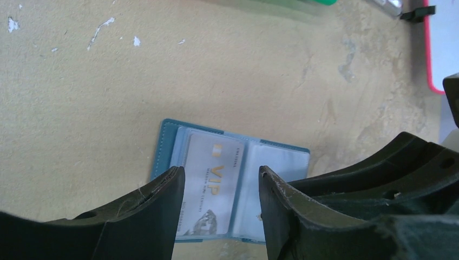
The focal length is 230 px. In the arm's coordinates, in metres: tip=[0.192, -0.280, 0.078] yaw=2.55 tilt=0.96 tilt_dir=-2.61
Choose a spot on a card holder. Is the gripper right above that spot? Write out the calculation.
Card holder: at (222, 156)
Going straight down, the gripper lands at: (188, 161)
Gap right in the picture ≈ 0.032 m
Gap up in the picture ≈ 0.003 m
Picture right, in the arm's axes = (cos(yaw), sin(yaw)) = (cos(2.55), sin(2.55)) = (-0.830, 0.558)
Picture up, in the arm's axes = (-sin(yaw), cos(yaw)) = (-0.558, -0.830)
Move = gap right × picture right + gap up × picture up = 0.032 × (-0.830, 0.558) + 0.003 × (-0.558, -0.830) = (-0.028, 0.015) m
Goal = tip + move = (0.192, -0.280) + (-0.028, 0.015) = (0.164, -0.265) m
Length of the move = √((-0.028)² + 0.015²) = 0.032 m
Lined up (within 0.02 m)? 0.032 ≥ 0.02, so no
